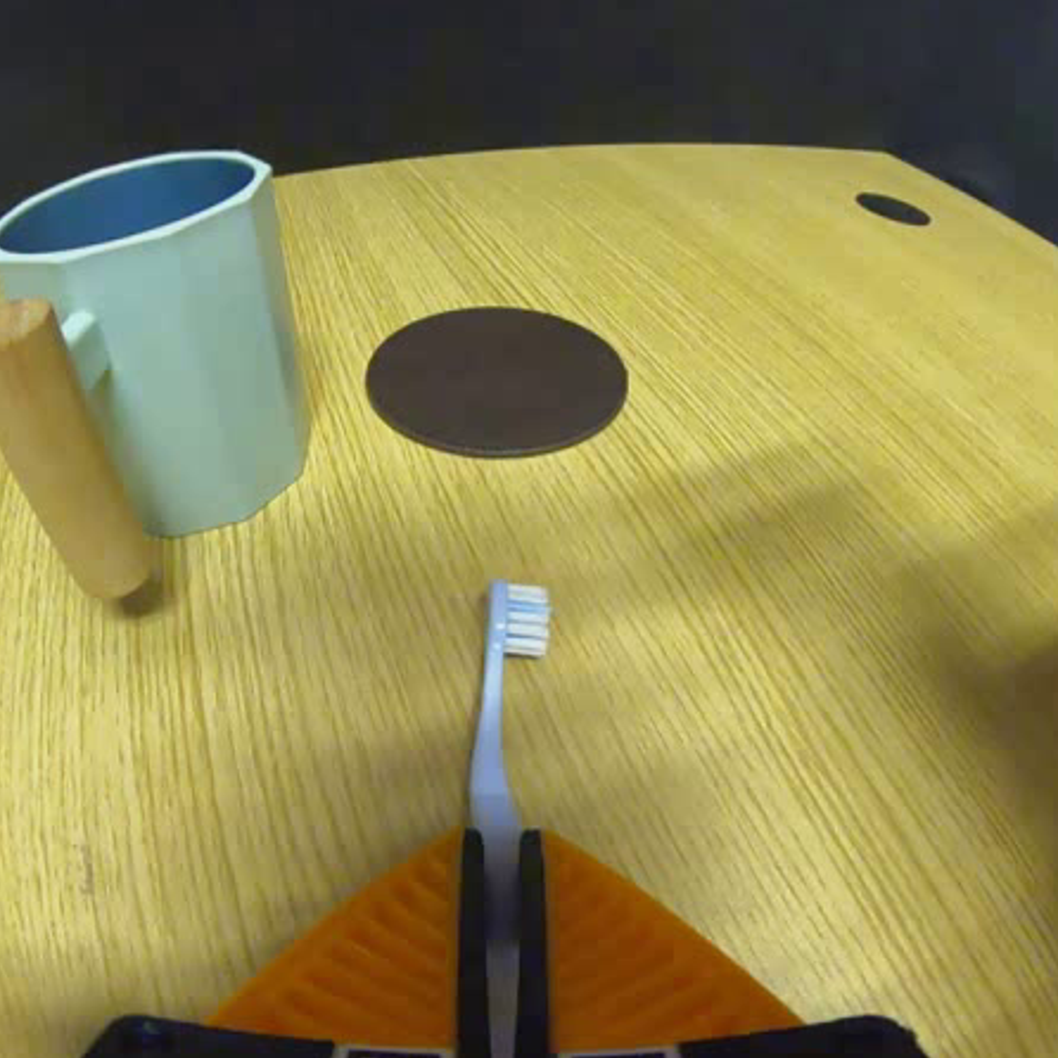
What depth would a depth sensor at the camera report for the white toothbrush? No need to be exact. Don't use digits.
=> Six inches.
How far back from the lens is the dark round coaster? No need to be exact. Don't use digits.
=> Eight inches.
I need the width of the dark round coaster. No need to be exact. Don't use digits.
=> Three inches.
